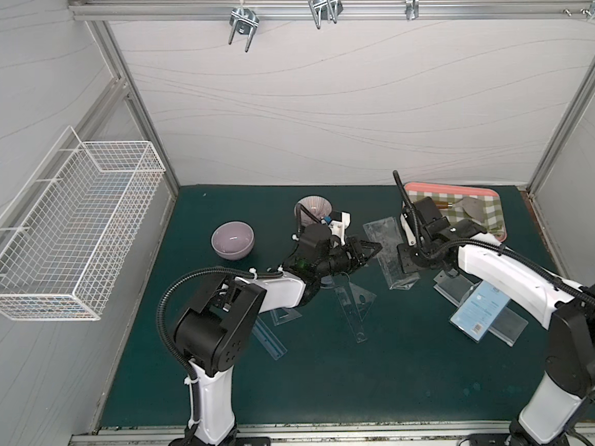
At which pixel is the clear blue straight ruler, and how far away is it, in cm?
(268, 341), 90.7 cm
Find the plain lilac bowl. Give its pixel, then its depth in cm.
(230, 240), 106.5 cm
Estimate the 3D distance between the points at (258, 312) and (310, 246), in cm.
21.7
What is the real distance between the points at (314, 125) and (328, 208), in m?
0.247
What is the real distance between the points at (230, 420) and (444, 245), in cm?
47.5
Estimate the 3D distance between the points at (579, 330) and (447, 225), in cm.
29.3
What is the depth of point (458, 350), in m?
0.929
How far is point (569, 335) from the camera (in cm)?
46.3
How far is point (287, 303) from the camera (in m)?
0.686
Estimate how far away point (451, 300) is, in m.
0.982
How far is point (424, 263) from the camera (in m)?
0.755
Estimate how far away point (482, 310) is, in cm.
95.4
